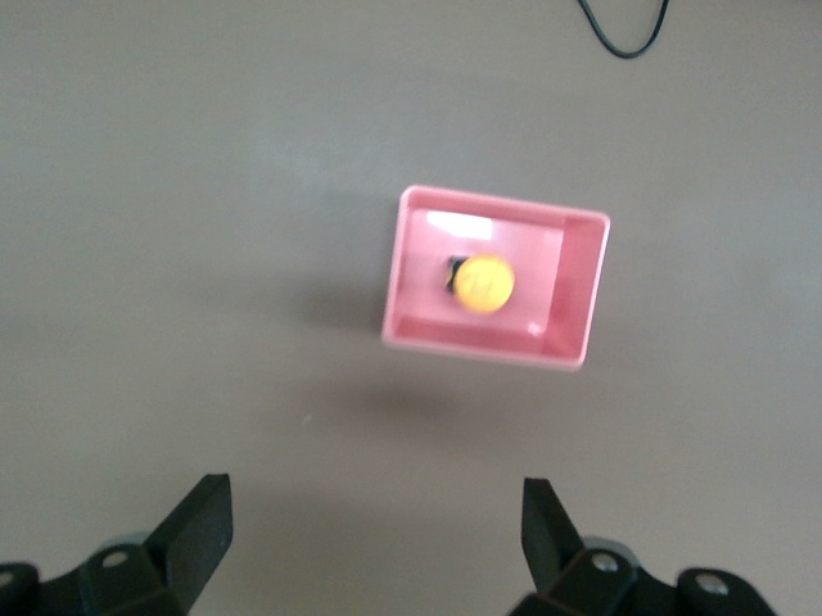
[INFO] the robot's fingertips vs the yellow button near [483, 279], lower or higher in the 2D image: Lower.
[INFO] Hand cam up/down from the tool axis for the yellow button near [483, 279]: Up.
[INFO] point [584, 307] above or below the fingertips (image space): Above.
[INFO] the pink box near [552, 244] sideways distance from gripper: 5.1 inches to the right.
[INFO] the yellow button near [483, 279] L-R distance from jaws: 2.3 inches to the right.
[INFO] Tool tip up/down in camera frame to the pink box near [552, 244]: Up.
